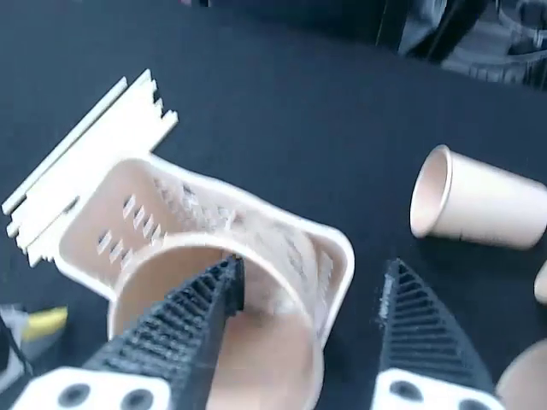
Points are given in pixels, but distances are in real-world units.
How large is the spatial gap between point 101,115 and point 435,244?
37.8 centimetres

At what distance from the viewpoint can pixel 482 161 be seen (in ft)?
1.210

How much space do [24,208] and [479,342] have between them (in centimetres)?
44.3

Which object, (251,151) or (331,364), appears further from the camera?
(251,151)

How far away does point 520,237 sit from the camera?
0.312 m

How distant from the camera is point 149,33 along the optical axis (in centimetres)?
48.5

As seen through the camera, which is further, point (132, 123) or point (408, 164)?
point (132, 123)

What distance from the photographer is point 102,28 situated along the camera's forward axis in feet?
1.632

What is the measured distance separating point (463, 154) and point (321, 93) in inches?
6.09

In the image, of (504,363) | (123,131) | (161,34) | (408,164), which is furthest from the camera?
(161,34)

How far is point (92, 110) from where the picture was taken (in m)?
0.446

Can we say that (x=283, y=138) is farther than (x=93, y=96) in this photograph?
No

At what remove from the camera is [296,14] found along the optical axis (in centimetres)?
46.7

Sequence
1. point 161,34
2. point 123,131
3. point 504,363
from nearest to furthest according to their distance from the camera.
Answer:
point 504,363 → point 123,131 → point 161,34

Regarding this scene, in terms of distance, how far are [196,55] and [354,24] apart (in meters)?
0.191

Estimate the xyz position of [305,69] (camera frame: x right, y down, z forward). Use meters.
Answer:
(0.041, -0.145, 0.435)

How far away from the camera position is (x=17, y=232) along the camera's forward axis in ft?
1.294

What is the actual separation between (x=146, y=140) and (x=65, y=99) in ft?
0.405

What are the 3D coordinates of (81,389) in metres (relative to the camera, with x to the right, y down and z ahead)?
(-0.036, 0.036, 0.074)

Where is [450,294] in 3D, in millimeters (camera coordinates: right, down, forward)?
(152, 79, 325)

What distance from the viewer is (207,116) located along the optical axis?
0.425 metres

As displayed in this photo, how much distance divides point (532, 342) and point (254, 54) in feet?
1.279

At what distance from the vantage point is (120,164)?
237 mm
